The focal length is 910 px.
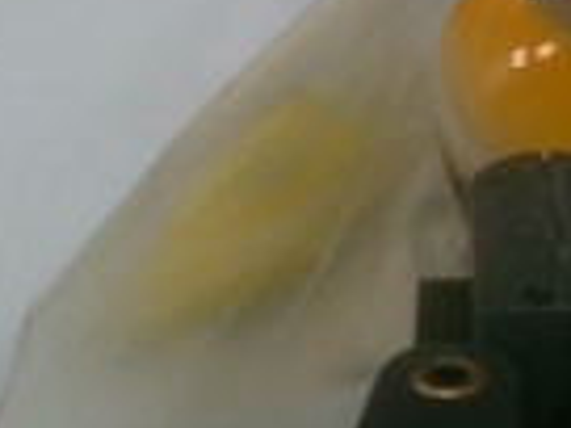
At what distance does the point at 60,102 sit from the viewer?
1.011 feet

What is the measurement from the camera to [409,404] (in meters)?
0.069

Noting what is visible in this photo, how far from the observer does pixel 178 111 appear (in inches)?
11.77

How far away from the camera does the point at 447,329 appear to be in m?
0.087

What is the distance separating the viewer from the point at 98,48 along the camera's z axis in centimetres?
32.0

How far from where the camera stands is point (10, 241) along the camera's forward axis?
0.920ft

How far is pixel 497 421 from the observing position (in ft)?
0.214
